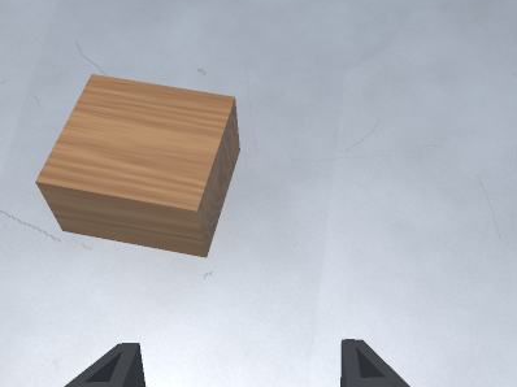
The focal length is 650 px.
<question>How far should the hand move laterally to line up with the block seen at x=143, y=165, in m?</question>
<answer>0.038 m to the left</answer>
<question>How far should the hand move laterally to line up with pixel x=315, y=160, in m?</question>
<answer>0.017 m to the right</answer>
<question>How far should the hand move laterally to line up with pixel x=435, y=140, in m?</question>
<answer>0.064 m to the right</answer>
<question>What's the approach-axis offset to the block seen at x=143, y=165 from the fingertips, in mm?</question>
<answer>99 mm</answer>
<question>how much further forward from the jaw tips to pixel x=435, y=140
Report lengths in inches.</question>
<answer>5.7 in</answer>
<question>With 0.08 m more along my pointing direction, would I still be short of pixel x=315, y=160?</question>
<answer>yes</answer>
